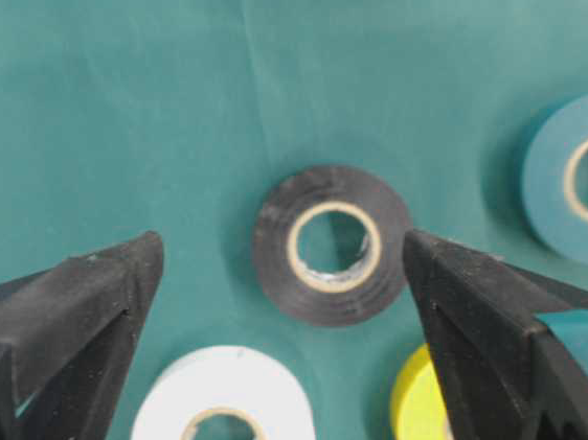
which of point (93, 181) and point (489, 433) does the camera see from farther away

point (93, 181)

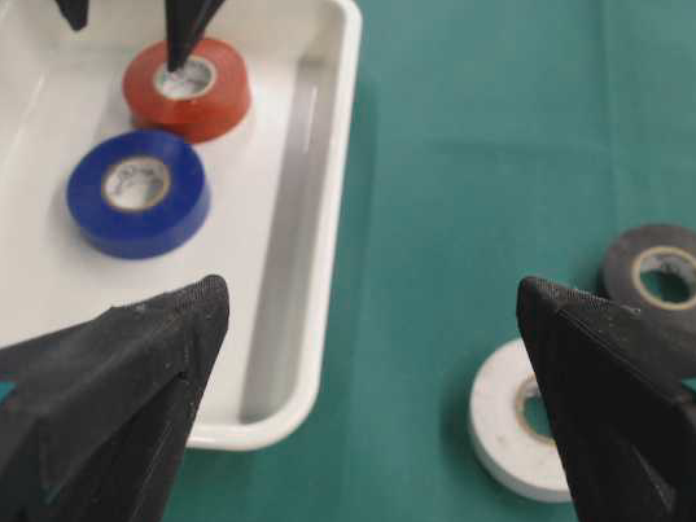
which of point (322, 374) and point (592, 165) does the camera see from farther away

point (592, 165)

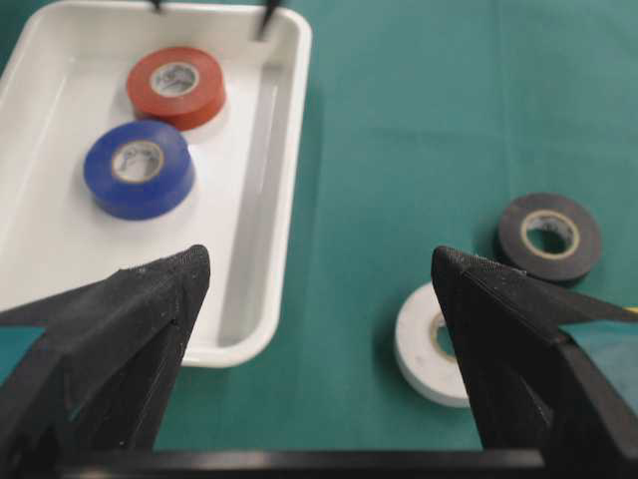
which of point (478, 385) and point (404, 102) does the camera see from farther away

point (404, 102)

